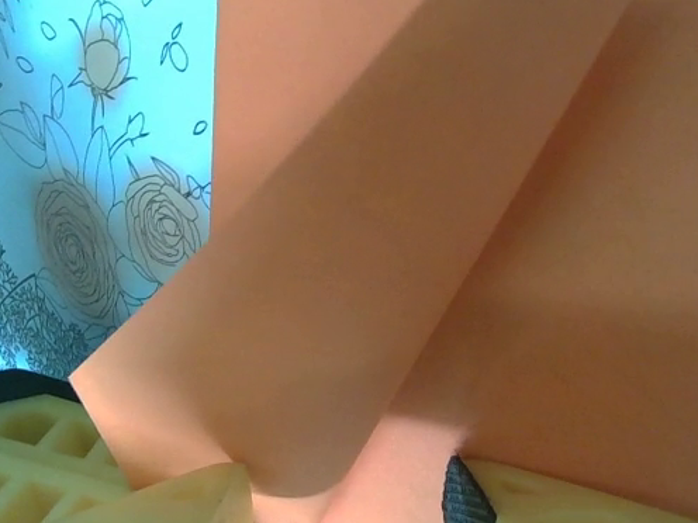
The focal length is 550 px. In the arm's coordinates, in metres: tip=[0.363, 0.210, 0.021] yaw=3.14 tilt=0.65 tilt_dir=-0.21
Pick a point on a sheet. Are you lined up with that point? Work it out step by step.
Sheet: at (456, 220)
Spot straight below the gripper: (354, 484)
Gap right in the image ≈ 0.016 m
Gap up in the image ≈ 0.048 m
Image right, in the arm's axes = (cos(yaw), sin(yaw)) = (cos(3.14), sin(3.14)) = (-1.000, 0.002)
Image up, in the arm's axes = (-sin(yaw), cos(yaw)) = (-0.002, -1.000)
Move = gap right × image right + gap up × image up = 0.016 × (-1.000, 0.002) + 0.048 × (-0.002, -1.000) = (-0.016, -0.048) m
New position = tip + move = (0.363, 0.210) + (-0.016, -0.048) = (0.347, 0.162) m
Distance to move = √((-0.016)² + (-0.048)²) = 0.051 m
Lined up (within 0.02 m)? 0.051 ≥ 0.02, so no
